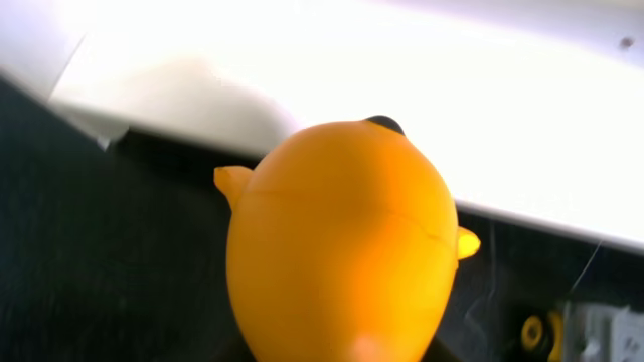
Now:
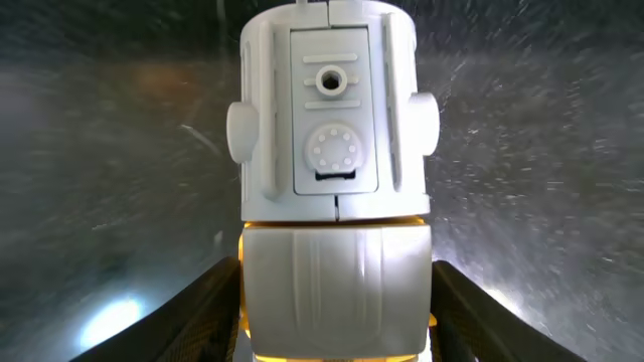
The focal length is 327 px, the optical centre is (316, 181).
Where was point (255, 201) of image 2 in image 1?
out of view
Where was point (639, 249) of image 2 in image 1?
out of view
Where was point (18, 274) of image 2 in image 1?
out of view
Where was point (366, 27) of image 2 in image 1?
out of view
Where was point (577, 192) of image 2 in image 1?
out of view
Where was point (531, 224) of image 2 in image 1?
out of view
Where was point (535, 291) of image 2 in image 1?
out of view
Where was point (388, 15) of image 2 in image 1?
out of view
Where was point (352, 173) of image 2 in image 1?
out of view
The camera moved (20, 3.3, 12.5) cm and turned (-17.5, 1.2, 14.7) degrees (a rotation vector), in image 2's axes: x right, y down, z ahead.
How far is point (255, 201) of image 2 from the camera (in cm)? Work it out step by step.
In image 1: out of view, so can't triangulate
Estimated depth ≈ 8.0 cm
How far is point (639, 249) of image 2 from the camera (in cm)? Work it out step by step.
In image 1: out of view, so can't triangulate
Estimated depth ≈ 16.8 cm
